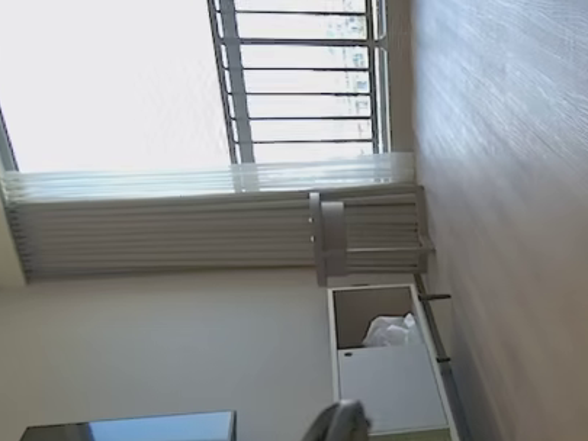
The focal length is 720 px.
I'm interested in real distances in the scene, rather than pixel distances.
How far is point (248, 26) from point (54, 86)?
0.92 m

I want to know how far point (234, 108) is from the camera.
3.73 m

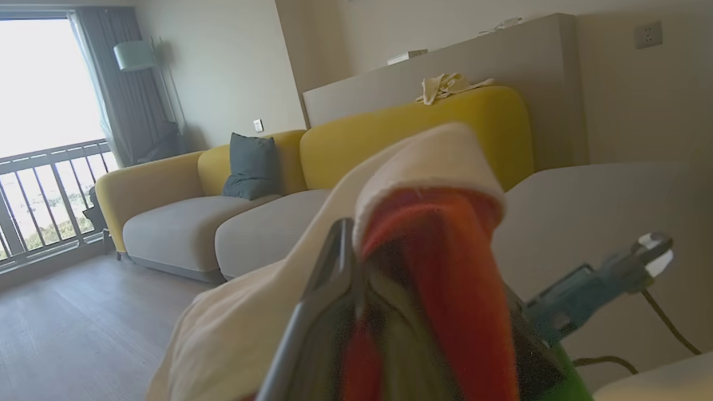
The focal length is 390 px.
How far is point (198, 129) from point (386, 30)?
1.73 m

I want to know how far point (682, 93) is from the camera.
1.29 m

